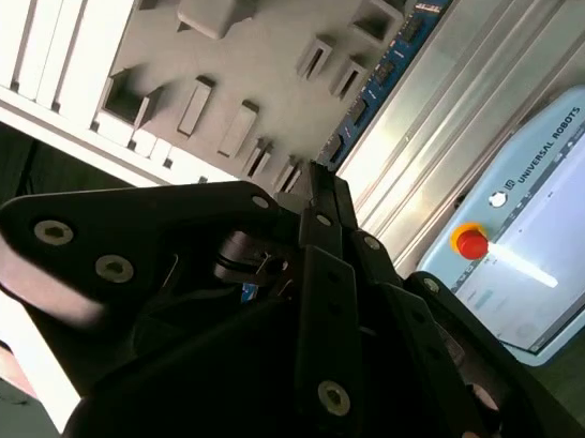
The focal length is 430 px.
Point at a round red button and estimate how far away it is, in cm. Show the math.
Position in the image: (473, 243)
Opposite edges: (461, 233), (483, 256)
Size in the image = sqrt((483 - 461)^2 + (256 - 233)^2) = 32 px
Real size ≈ 3.1 cm
Depth = focal length * real size / size in the image = 430 * 3.1 / 32 = 41.7 cm
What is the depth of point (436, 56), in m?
0.386
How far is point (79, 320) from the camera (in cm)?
7.0
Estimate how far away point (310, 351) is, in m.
0.074
